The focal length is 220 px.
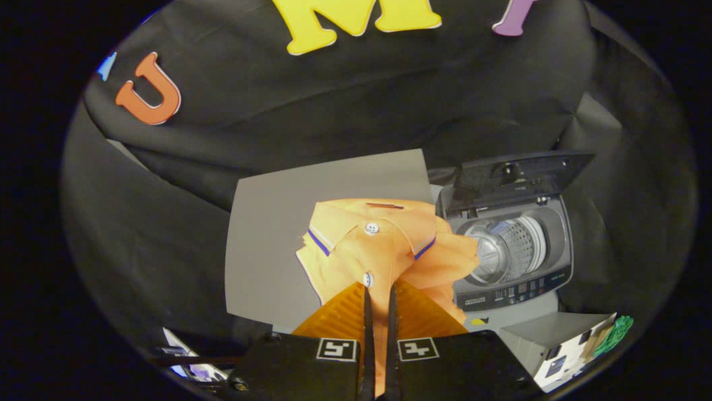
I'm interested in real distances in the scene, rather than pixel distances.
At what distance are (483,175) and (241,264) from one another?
0.435 m

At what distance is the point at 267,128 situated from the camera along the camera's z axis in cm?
60.2

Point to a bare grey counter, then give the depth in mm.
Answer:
(269, 239), 298 mm

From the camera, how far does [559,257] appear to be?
1.183ft

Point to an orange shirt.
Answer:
[377, 246]

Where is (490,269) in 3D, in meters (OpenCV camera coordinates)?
(0.398, 0.245, 0.528)

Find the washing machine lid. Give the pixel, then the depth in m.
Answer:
[517,178], 0.335 m

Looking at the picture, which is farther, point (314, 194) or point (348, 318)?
point (314, 194)

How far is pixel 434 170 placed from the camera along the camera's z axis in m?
1.088

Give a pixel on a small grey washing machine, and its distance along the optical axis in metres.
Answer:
(517, 252), 0.510 metres

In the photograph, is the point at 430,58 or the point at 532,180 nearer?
the point at 532,180

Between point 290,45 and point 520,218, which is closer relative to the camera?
point 290,45

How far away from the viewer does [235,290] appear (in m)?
0.265

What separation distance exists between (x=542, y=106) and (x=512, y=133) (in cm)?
23.3

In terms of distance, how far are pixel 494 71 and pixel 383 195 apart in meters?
0.615

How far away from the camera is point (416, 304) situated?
0.103 m

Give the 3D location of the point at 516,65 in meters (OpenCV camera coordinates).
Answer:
(0.490, -0.499, 0.396)

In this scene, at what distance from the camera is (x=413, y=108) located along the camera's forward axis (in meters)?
0.618

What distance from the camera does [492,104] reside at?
0.597 metres

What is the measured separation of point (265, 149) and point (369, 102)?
1.325 feet

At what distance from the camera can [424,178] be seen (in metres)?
0.296
